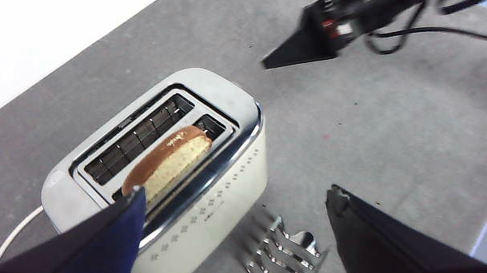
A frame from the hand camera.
> How far in the gripper's pointing direction does the bread lie beyond the fingertips?
8.3 inches
> How far in the gripper's pointing direction does the toaster lie beyond the fingertips?
8.3 inches
> tell me up or down in the wrist image to point at the toaster
Down
> Tell me the sideways distance I'd have to cover to line up with the toaster.
Left: 1.7 inches
> Which way must you shift to be aligned with the bread: left or right?
Left
